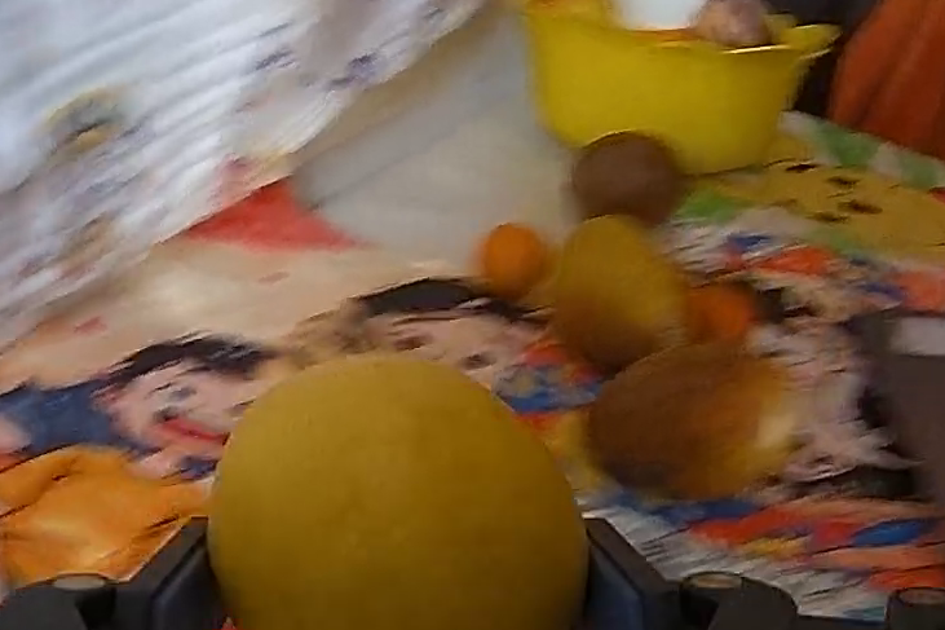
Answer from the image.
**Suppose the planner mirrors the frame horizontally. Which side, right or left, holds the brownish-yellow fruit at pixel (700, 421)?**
left

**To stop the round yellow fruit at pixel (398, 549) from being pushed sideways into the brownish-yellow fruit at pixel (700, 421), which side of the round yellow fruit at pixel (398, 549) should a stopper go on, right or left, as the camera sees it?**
right

